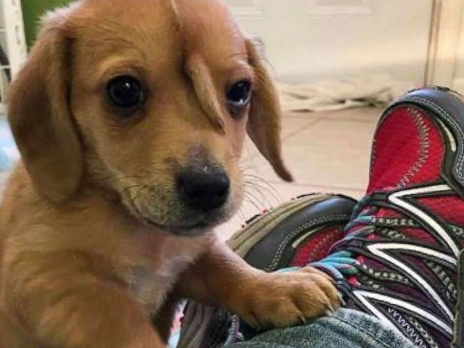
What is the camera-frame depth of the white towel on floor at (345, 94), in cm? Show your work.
Opposite edges: (279, 99), (412, 88)
Actual span across the line of sight ≈ 21.5 cm
Span in pixels = √((412 − 279)² + (99 − 88)²) = 133 px
Focal length ≈ 690 px
Depth = focal length × actual span / span in pixels = 690 × 21.5 / 133 = 111.5 cm
